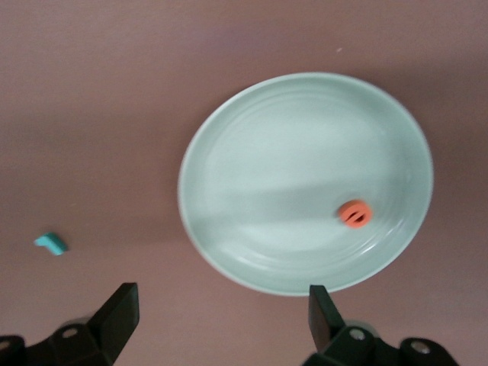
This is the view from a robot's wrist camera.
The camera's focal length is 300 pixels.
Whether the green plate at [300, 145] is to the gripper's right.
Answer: yes
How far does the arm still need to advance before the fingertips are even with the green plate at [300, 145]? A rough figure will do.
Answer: 0.08 m
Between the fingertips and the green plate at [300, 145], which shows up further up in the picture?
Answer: the green plate at [300, 145]
